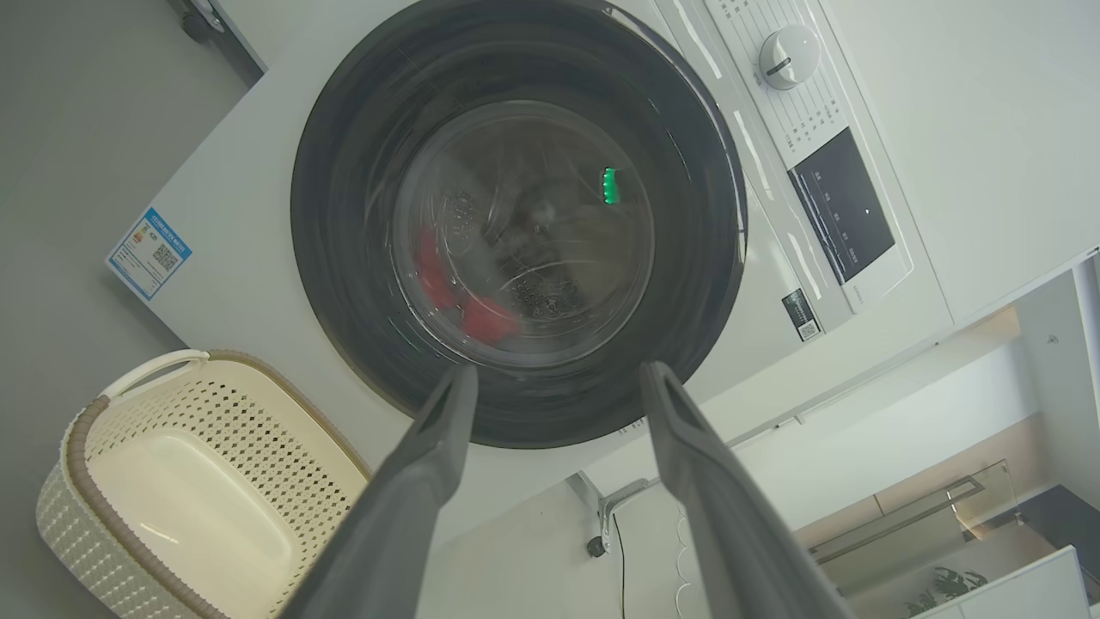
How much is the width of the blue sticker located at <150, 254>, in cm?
6.5 centimetres wide.
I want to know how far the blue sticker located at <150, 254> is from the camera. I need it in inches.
Depth: 17.9 inches.
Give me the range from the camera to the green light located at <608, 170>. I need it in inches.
17.0 inches from the camera.
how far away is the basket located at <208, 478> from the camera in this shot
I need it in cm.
45.0 centimetres.
